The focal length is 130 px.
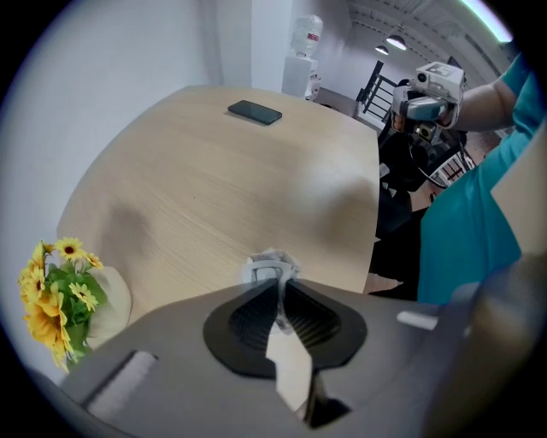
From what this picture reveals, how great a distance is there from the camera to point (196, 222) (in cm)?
18.4

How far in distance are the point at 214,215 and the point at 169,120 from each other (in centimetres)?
42.1

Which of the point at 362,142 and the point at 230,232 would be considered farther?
the point at 362,142

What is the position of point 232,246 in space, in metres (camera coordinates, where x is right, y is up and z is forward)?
(-0.059, -0.042, 0.177)

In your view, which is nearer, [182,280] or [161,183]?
[182,280]

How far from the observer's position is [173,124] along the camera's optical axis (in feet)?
0.937

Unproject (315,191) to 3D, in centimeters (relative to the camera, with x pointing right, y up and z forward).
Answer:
(7.4, 4.7, 22.4)

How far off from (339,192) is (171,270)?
0.313 meters

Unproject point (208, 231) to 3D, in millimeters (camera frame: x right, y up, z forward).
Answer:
(-98, -21, 181)

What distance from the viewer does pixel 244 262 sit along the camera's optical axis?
0.557ft

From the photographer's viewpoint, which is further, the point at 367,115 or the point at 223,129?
the point at 367,115

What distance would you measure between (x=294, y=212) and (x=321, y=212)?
47mm

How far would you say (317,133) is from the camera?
0.970 feet

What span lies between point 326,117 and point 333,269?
0.440 m

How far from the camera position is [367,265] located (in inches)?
7.09

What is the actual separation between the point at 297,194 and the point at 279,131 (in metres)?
0.188

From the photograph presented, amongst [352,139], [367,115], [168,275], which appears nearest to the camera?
[168,275]

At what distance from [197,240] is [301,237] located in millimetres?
155

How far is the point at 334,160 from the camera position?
262 mm

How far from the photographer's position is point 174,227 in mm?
178

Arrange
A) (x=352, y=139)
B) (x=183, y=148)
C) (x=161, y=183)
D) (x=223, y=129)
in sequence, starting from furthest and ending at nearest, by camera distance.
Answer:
(x=352, y=139) → (x=223, y=129) → (x=183, y=148) → (x=161, y=183)

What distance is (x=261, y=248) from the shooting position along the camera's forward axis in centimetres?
17.9

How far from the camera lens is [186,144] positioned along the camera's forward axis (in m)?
0.251
